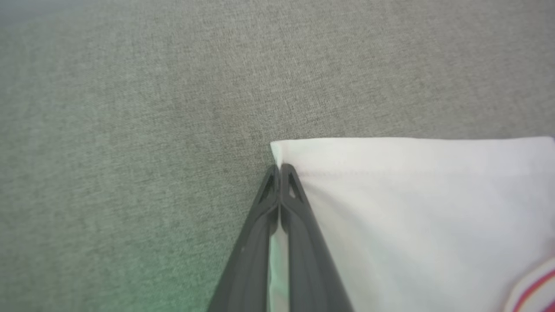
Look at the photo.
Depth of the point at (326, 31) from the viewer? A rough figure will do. 0.11 m
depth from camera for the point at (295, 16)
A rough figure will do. 0.12 m
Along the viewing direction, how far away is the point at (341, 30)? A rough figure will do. 0.11 m
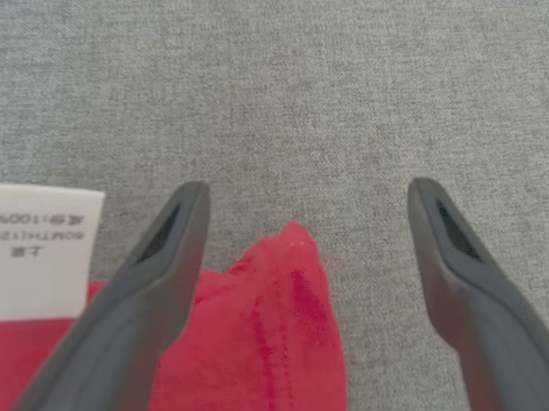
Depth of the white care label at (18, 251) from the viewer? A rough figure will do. 0.10 m
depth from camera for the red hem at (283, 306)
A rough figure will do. 0.14 m
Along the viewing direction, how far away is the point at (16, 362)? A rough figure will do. 0.13 m
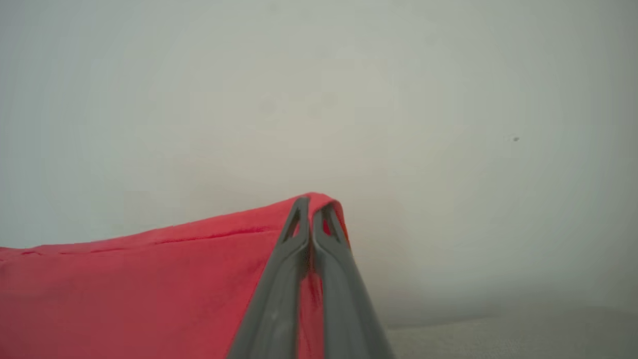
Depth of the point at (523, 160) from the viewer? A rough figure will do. 0.32 m
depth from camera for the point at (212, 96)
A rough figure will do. 0.35 m
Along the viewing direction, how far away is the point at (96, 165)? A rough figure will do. 0.42 m
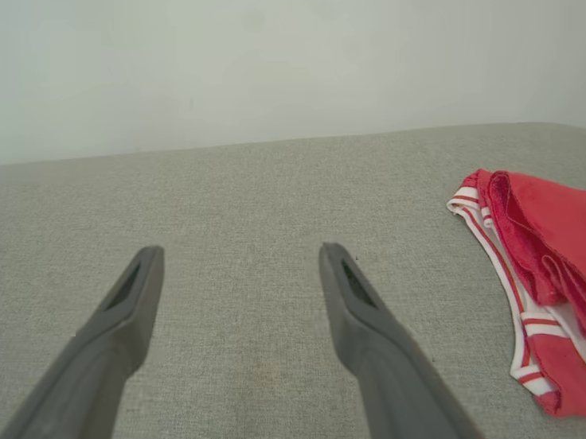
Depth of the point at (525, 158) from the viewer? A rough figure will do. 0.40 m
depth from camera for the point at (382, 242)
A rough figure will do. 0.30 m
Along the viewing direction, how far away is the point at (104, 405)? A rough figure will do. 0.07 m
